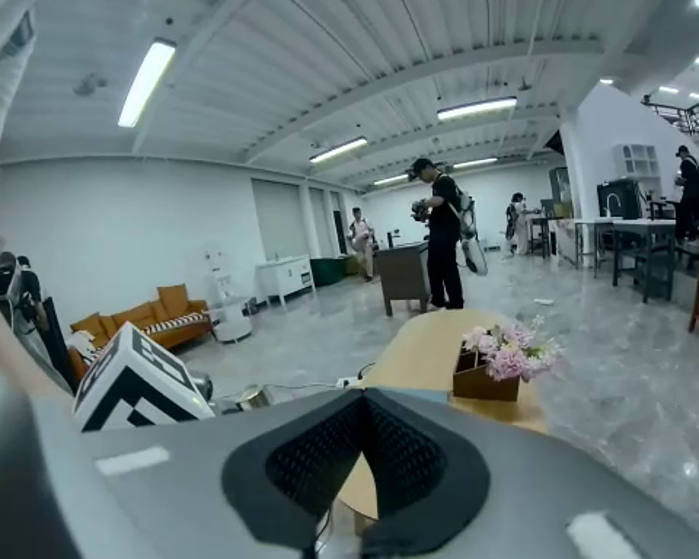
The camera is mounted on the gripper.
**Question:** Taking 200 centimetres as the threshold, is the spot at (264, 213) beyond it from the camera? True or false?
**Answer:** true

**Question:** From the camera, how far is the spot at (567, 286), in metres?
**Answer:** approximately 1.924 metres

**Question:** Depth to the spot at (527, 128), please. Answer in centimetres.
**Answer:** approximately 312.9 centimetres

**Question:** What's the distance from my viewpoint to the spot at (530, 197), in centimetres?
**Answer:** approximately 421.3 centimetres

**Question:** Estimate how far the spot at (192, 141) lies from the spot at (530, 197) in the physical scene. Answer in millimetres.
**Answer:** approximately 6947 millimetres

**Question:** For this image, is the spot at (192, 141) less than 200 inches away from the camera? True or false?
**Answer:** true

